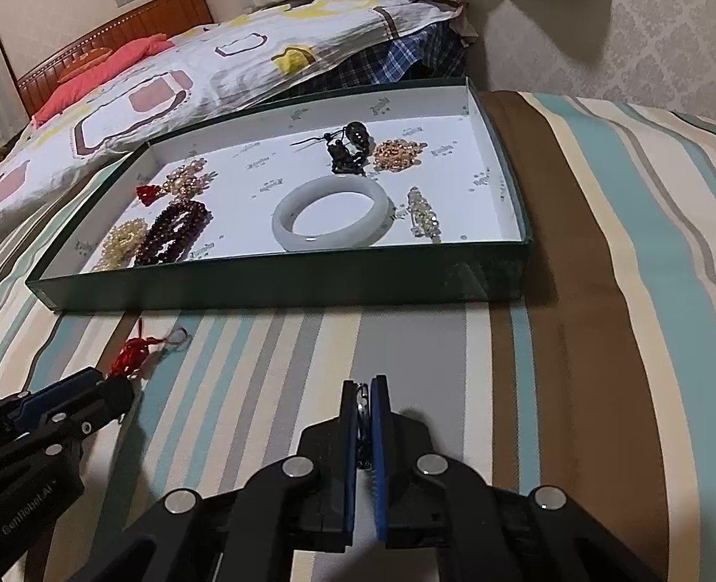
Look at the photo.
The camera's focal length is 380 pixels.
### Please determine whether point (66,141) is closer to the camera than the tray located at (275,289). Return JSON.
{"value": false}

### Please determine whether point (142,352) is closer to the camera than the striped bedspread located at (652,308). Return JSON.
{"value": false}

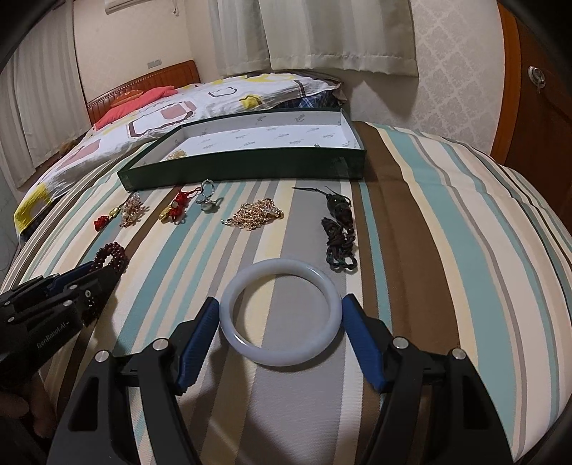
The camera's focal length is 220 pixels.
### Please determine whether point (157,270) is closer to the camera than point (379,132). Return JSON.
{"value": true}

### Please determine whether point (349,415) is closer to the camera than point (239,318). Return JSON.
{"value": true}

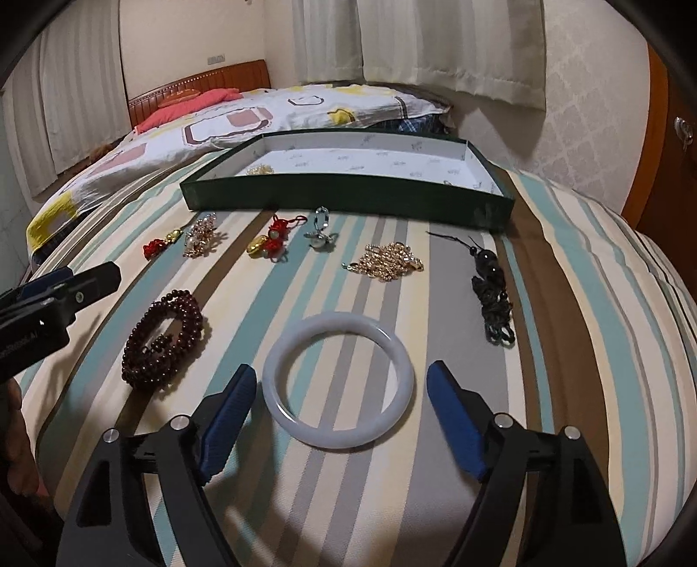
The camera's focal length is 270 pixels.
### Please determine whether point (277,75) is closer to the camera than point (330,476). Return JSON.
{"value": false}

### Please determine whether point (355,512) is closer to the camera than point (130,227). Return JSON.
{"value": true}

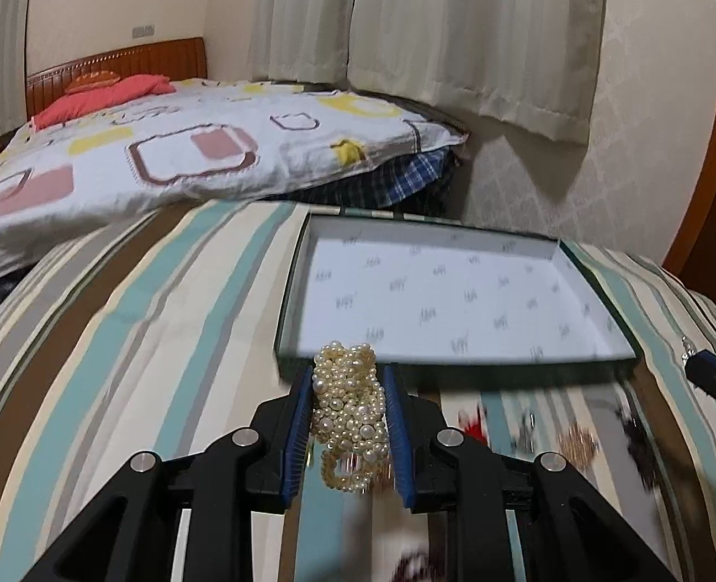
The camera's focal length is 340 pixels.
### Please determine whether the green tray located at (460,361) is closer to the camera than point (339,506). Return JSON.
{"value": false}

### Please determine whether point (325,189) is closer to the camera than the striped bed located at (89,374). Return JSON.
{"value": false}

